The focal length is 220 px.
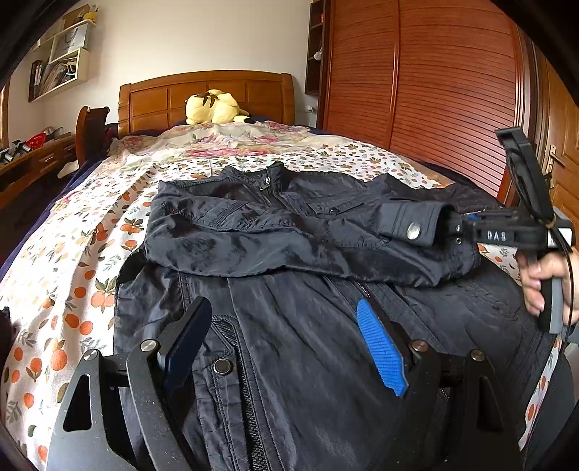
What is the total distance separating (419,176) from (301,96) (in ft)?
5.12

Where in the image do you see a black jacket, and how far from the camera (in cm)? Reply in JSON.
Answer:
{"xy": [290, 234], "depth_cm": 29.1}

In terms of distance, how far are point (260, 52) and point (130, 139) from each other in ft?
4.09

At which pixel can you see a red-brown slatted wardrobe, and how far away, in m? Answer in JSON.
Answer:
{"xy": [434, 90], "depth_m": 0.637}

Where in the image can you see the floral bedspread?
(71,272)

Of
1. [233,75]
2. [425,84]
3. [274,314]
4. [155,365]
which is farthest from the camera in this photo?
[233,75]

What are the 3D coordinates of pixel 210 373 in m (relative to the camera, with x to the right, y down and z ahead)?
(-0.054, 0.097, 0.141)

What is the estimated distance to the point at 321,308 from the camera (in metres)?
0.20

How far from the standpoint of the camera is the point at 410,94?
30.24 inches

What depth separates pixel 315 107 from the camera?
1.75 m

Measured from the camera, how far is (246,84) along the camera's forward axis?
1.42 m

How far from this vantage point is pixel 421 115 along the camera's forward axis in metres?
0.76

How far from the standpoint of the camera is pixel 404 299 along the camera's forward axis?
0.670 ft

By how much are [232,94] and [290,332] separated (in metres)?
1.78

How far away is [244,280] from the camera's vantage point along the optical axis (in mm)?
231

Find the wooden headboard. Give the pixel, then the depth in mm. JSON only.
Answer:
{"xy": [181, 91], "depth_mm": 1243}

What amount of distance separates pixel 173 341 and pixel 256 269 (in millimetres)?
171

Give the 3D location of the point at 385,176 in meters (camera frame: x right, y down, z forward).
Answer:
(0.249, -0.162, 0.480)

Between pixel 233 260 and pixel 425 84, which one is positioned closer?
pixel 233 260

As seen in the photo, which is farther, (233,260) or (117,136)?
(117,136)

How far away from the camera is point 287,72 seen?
1.52 m
